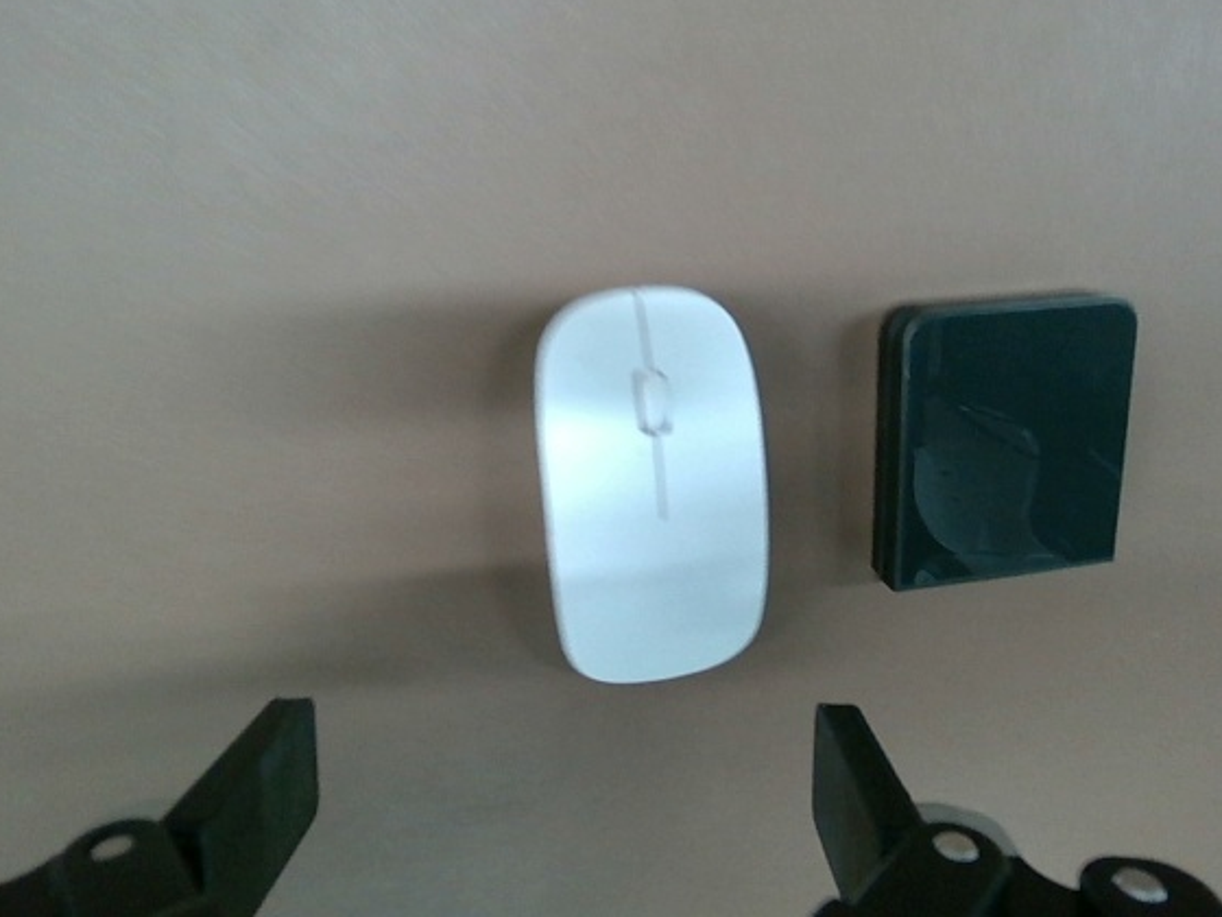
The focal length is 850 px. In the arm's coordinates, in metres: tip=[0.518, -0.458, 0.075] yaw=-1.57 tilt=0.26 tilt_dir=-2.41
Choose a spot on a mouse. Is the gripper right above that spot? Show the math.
Mouse: pixel (649, 420)
Where the gripper would land: (532, 539)
Gap right in the image ≈ 0.030 m
Gap up in the image ≈ 0.039 m
Image right, in the arm's axes = (cos(yaw), sin(yaw)) = (cos(-1.57), sin(-1.57)) = (0.001, -1.000)
Image up, in the arm's axes = (-sin(yaw), cos(yaw)) = (1.000, 0.001)
Move = gap right · image right + gap up · image up = 0.030 · (0.001, -1.000) + 0.039 · (1.000, 0.001) = (0.039, -0.030) m
New position = tip + move = (0.518, -0.458) + (0.039, -0.030) = (0.557, -0.488) m
Length of the move = √(0.039² + (-0.030)²) = 0.049 m
Lined up (within 0.02 m)? 0.049 ≥ 0.02, so no
